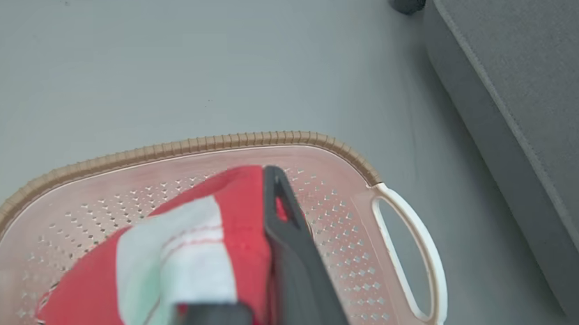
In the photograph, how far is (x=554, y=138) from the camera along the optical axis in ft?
1.170

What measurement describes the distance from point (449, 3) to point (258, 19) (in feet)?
0.895

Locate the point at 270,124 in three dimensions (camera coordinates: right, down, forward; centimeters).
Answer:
(-2.5, -5.2, 45.9)

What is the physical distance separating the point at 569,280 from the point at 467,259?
10.7 cm

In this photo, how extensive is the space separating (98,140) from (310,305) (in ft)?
1.322

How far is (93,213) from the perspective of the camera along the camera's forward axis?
10.26 inches

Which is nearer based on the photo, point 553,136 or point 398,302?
point 398,302

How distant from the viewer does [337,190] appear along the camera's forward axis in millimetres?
310

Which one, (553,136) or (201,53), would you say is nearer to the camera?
(553,136)

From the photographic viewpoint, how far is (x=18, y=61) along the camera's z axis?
1.309 feet

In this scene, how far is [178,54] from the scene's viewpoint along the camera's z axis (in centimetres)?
46.4

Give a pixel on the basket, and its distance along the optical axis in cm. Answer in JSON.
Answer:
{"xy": [175, 150], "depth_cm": 24.8}

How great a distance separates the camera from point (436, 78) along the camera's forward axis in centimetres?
57.9

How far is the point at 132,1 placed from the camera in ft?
1.574

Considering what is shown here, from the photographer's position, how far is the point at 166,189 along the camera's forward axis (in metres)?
0.281

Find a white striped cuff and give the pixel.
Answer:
(178,261)

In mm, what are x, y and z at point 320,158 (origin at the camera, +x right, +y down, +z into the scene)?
(26, -4, 294)

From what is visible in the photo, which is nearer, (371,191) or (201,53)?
(371,191)

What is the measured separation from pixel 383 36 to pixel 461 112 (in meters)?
0.194
